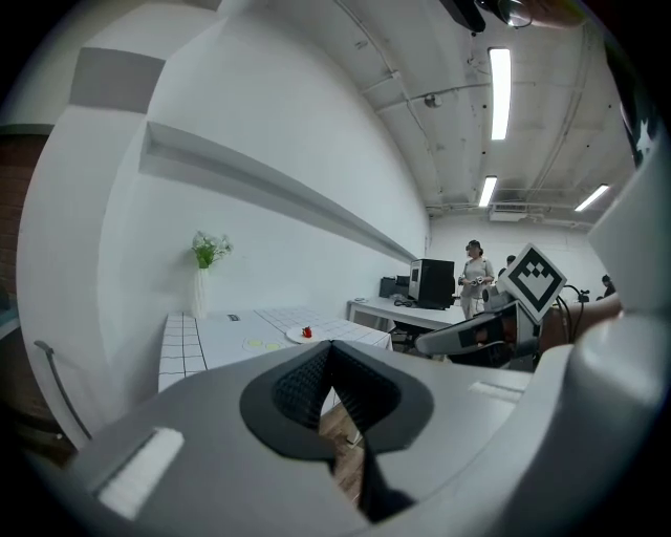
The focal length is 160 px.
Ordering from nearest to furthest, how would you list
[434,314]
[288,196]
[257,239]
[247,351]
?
[247,351] < [257,239] < [288,196] < [434,314]

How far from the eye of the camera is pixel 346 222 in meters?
1.34

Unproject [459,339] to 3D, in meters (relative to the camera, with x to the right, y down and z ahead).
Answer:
(0.137, 0.079, 0.135)

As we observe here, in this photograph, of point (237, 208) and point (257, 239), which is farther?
point (257, 239)

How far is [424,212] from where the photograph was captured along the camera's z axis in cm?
348.7

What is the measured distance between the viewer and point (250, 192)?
722 millimetres

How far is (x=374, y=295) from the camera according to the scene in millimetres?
1874

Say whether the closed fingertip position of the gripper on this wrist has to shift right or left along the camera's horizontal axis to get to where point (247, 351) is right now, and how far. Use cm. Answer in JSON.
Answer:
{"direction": "left", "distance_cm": 25.1}

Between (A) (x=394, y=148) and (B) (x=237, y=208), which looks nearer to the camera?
(B) (x=237, y=208)

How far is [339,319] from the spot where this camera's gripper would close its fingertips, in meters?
0.77

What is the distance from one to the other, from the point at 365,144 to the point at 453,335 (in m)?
1.70

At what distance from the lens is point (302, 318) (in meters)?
0.79

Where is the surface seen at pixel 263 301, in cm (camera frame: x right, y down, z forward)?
(-38.7, 19.8, 83.5)

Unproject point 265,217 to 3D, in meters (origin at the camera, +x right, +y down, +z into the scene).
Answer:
(-0.365, -0.267, 0.807)

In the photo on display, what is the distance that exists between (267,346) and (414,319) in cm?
105.6

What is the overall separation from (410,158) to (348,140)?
73.77 inches

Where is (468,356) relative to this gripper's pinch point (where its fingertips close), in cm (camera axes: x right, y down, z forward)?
(14.1, 4.6, 1.9)

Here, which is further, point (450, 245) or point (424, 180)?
point (450, 245)

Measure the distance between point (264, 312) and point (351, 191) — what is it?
1.02 meters

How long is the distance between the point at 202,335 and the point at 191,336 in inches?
1.52

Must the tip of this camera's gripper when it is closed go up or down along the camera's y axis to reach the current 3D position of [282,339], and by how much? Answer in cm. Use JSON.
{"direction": "down", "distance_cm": 20.5}

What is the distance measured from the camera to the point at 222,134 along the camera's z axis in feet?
1.48

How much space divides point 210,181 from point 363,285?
1513 millimetres

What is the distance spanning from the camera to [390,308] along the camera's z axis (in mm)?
1302

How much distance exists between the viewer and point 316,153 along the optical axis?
2.750 feet

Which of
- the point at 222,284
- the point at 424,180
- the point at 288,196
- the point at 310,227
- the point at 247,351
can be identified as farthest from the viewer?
the point at 424,180

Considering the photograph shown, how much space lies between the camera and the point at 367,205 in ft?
4.33
